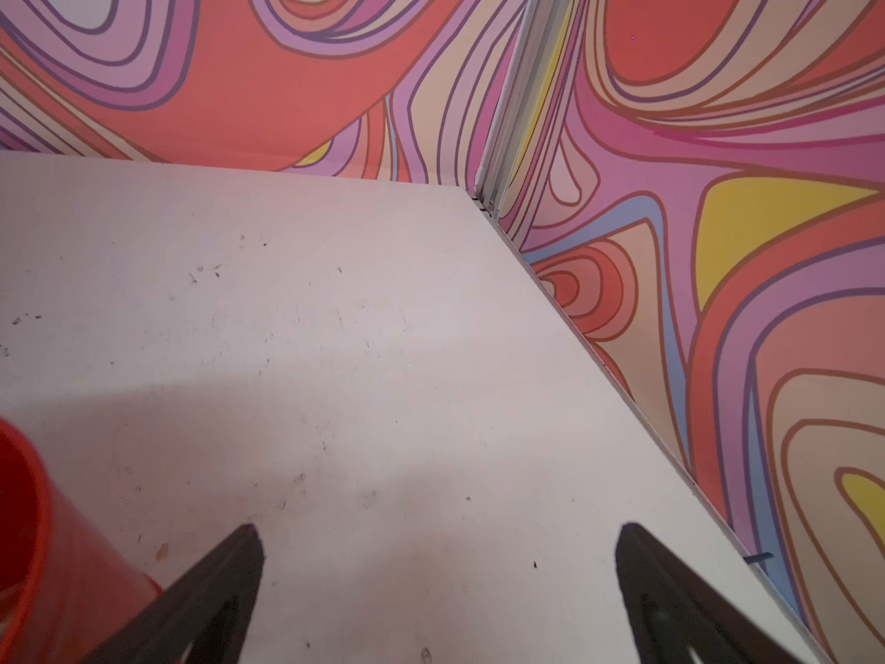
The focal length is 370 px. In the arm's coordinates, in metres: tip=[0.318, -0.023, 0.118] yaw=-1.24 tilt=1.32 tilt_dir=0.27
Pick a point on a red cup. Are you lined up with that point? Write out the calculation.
Red cup: at (35, 589)
Where the gripper would land, going straight down: (385, 646)
Gap right in the image ≈ -0.078 m
Gap up in the image ≈ -0.018 m (measured in the arm's xy plane; from this camera angle, the point appears above the landing spot)
Image right, in the arm's axes = (cos(yaw), sin(yaw)) = (cos(-1.24), sin(-1.24)) = (0.325, -0.946)
Image up, in the arm's axes = (-sin(yaw), cos(yaw)) = (0.946, 0.325)
Move = gap right × image right + gap up × image up = -0.078 × (0.325, -0.946) + (-0.018) × (0.946, 0.325) = (-0.042, 0.068) m
Target = tip + move = (0.318, -0.023) + (-0.042, 0.068) = (0.276, 0.045) m
Distance to move = √((-0.042)² + 0.068²) = 0.080 m
Lined up (within 0.02 m)? 0.080 ≥ 0.02, so no
